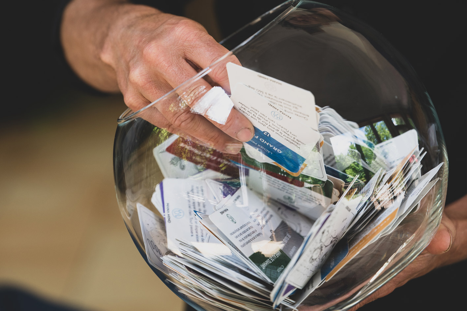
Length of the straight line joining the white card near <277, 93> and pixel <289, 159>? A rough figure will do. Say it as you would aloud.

Six centimetres.

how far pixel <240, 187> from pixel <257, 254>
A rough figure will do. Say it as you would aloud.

Five centimetres.

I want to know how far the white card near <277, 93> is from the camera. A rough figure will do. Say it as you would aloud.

Twenty-four centimetres.

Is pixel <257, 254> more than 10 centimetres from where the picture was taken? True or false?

True.

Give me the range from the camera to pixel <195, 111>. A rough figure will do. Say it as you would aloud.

Twenty-six centimetres.

